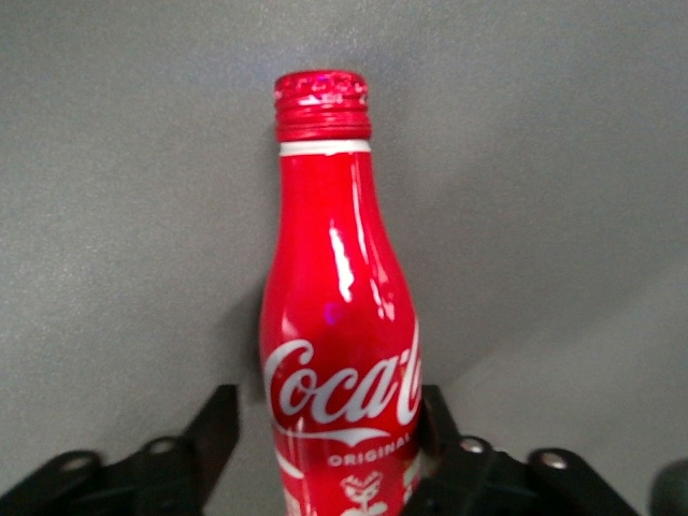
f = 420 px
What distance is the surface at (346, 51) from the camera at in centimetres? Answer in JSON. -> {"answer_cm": 14.2}
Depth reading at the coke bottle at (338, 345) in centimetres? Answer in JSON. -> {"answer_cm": 11.1}
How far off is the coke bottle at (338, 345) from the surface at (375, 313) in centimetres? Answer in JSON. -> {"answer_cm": 1.3}
